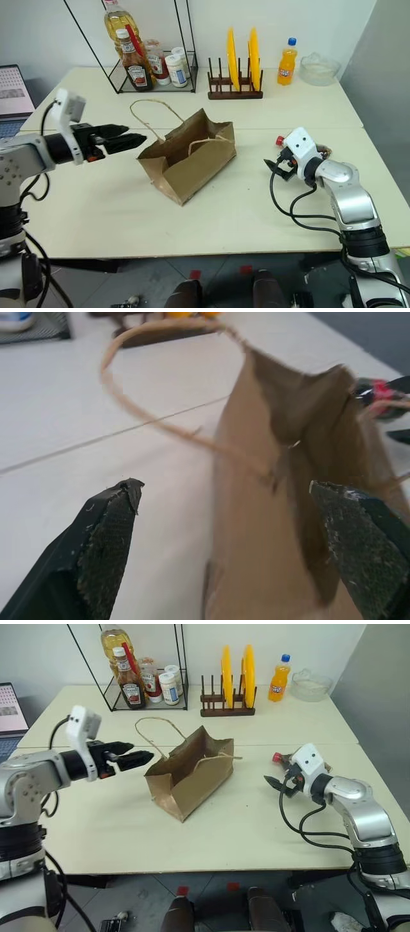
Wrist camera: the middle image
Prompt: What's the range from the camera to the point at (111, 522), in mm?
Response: Estimated at 75mm.

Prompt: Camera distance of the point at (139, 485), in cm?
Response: About 10.5cm from the camera.

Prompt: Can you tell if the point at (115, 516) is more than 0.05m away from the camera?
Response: Yes

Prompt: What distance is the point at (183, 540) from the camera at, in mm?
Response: It's about 239mm away.

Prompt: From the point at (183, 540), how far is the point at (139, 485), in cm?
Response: I'd say 14.8cm.

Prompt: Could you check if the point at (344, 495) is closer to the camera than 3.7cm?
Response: No

